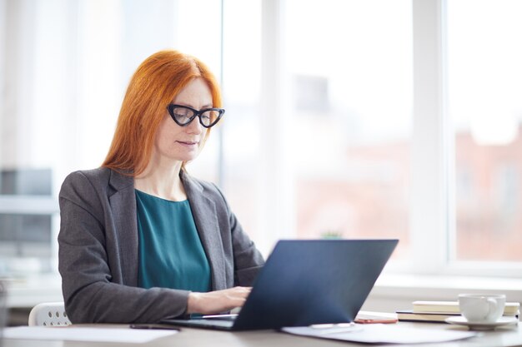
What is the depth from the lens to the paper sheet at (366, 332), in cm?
222.6
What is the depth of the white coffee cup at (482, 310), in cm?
232.5
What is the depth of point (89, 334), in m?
2.175
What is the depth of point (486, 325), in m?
2.337
